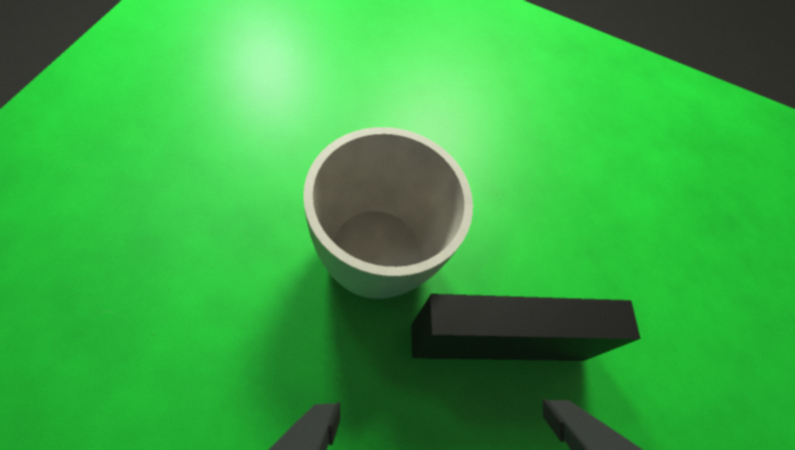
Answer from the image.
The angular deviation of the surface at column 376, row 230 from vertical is 90°.
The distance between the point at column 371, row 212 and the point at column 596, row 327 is 14.6 centimetres.
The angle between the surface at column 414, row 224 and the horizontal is 72°.
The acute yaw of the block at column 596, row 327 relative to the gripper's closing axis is 0°.
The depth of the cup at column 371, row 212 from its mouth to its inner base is 6.7 centimetres.
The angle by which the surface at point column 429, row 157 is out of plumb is 2°.
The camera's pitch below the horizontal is 62°.
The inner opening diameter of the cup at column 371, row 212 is 7.5 centimetres.
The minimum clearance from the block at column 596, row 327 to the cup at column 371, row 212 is 0.8 centimetres.
